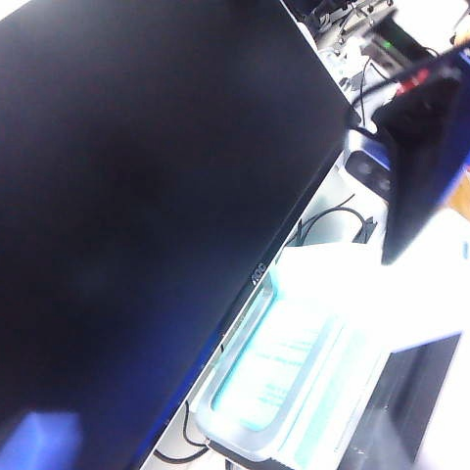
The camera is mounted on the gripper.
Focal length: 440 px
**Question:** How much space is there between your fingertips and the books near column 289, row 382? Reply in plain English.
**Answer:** The fingertips are 370 millimeters from the books near column 289, row 382.

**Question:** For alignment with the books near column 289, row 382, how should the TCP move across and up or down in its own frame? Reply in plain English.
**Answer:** The alignment correction needed for the books near column 289, row 382 in the tool frame is 48 millimeters to the right and 265 millimeters down.

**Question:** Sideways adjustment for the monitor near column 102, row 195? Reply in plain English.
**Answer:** About 116 millimeters to the left, I think.

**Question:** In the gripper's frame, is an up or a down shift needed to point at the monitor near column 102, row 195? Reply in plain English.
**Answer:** In the gripper's own frame, pointing straight at the monitor near column 102, row 195 requires the gripper to move down.

